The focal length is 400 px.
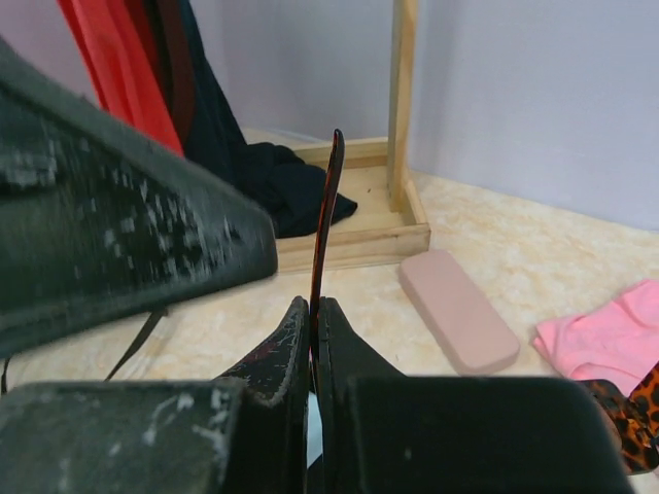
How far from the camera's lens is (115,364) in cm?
45.4

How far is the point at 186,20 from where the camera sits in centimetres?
32.3

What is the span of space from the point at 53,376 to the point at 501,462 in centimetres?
54.8

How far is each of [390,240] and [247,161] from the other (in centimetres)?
25.6

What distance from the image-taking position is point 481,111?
0.575m

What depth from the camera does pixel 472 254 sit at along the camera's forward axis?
545 mm

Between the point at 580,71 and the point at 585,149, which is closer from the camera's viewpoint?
the point at 580,71

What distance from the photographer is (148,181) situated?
6.0 centimetres

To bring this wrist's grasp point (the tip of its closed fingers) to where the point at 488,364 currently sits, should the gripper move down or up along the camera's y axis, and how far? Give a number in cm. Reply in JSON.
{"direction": "down", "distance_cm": 9.5}

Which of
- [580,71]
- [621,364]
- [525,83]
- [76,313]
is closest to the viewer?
[76,313]

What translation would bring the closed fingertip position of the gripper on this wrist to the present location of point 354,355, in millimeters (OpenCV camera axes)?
(9, 3, -59)

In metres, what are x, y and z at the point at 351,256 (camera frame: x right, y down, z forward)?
(0.029, 0.008, 0.525)

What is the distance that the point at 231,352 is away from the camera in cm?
46.1

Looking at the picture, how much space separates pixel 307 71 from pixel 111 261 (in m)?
0.688

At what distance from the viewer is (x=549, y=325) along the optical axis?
43.5cm

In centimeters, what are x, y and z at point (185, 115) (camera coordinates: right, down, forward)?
(-12.8, -12.0, 35.8)

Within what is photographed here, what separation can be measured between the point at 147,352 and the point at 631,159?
64.8 cm

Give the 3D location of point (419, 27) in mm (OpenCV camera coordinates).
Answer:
(124, -306, 548)

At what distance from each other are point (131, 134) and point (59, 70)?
725 millimetres

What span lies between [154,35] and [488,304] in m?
0.412

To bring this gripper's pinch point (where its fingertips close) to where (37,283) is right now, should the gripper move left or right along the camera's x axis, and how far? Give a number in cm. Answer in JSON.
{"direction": "left", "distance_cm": 3.8}

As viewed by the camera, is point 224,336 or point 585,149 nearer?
point 224,336

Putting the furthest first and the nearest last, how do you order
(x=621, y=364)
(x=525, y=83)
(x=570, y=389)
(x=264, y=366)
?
(x=525, y=83) > (x=621, y=364) > (x=264, y=366) > (x=570, y=389)

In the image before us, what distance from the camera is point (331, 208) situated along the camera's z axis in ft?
0.415

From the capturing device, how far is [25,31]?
560mm

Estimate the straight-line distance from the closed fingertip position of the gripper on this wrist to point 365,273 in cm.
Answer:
38.6

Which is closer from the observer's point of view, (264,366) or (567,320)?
(264,366)
